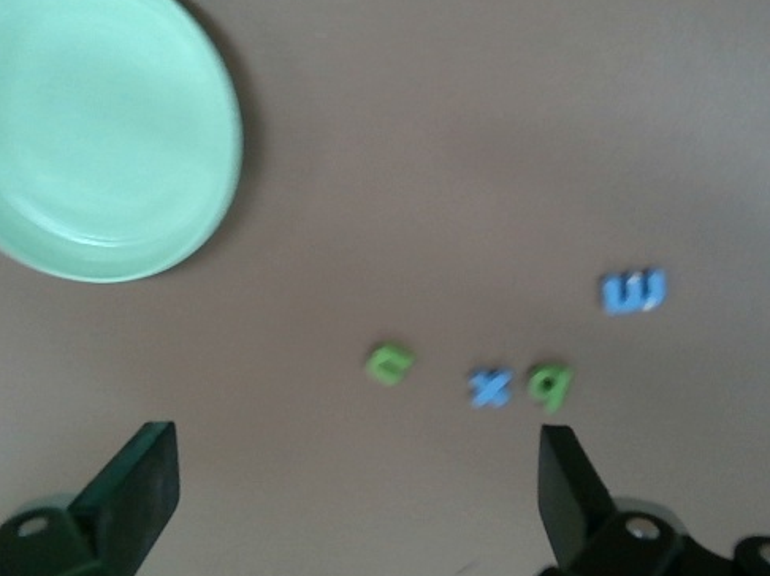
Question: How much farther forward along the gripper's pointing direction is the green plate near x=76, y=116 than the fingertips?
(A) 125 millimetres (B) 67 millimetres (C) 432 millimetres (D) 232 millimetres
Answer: (D) 232 millimetres

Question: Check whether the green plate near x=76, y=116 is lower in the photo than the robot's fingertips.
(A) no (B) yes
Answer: (A) no

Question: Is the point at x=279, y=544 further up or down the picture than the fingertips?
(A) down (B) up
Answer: (A) down

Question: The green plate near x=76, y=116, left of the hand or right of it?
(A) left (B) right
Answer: (A) left

